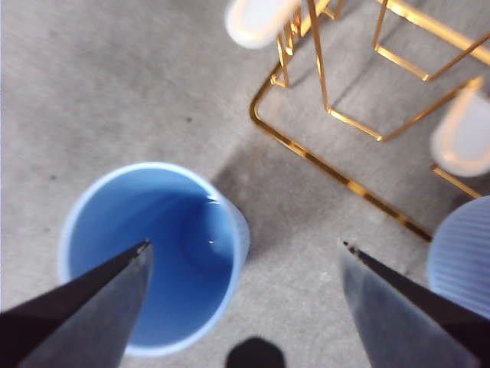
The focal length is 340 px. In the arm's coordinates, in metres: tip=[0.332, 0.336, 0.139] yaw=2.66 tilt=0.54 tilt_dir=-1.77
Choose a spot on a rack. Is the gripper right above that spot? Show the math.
Rack: pixel (339, 177)
Where the gripper would land: (275, 242)
Error right in the picture ≈ 0.046 m
Error up in the picture ≈ 0.046 m
Picture right, in the arm's axes = (cos(yaw), sin(yaw)) = (cos(2.66), sin(2.66)) = (-0.886, 0.463)
Picture up, in the arm's axes = (-sin(yaw), cos(yaw)) = (-0.463, -0.886)
Move = error right × picture right + error up × picture up = 0.046 × (-0.886, 0.463) + 0.046 × (-0.463, -0.886) = (-0.062, -0.019) m
Target = tip + move = (0.332, 0.336) + (-0.062, -0.019) = (0.270, 0.317) m
Length of the move = √((-0.062)² + (-0.019)²) = 0.065 m
Lined up (within 0.02 m)? 0.065 ≥ 0.02, so no
